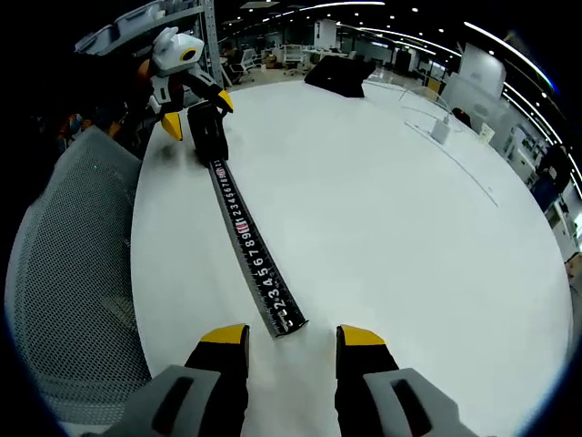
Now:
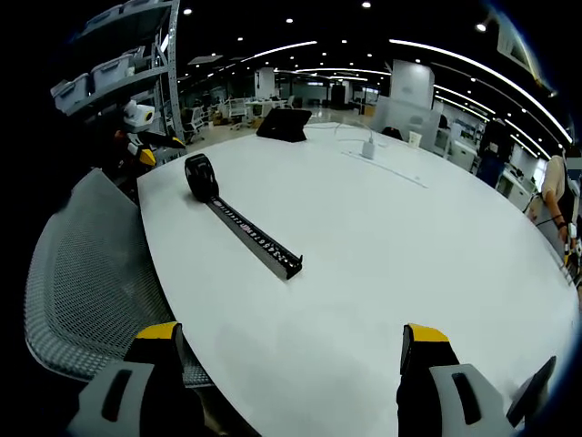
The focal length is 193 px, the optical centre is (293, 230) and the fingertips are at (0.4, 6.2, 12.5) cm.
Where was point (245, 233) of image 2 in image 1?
[232, 222]
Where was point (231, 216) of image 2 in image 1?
[227, 193]
